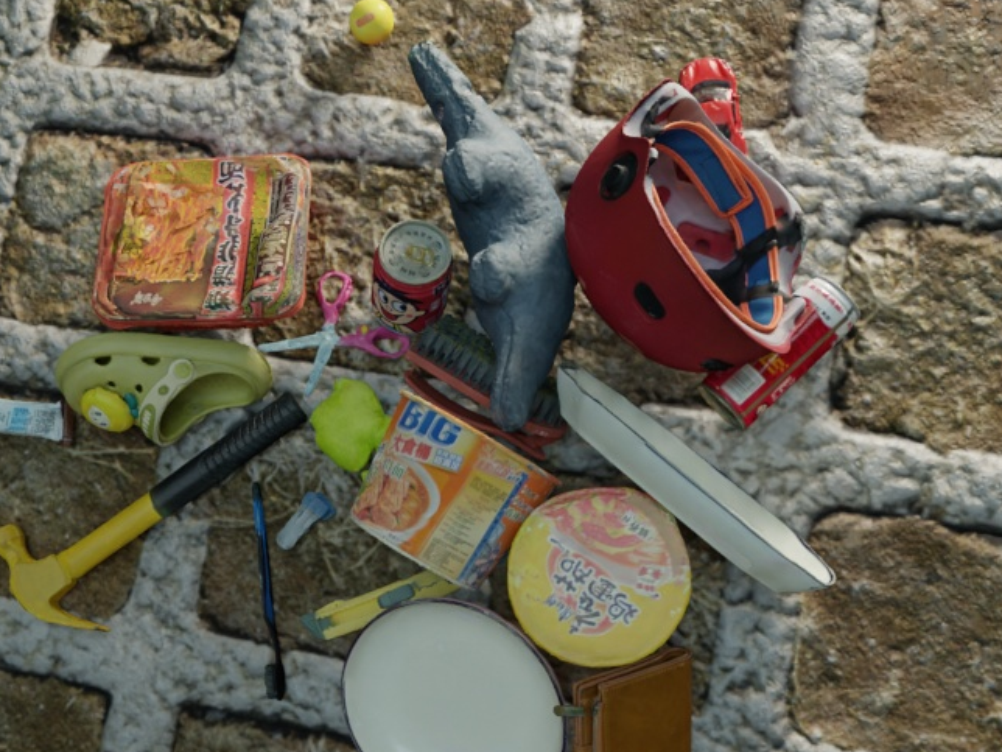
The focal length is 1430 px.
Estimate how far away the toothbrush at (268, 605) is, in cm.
122.3
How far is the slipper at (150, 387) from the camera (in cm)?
122.1
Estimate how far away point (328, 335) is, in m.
1.221
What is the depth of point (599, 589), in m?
1.072
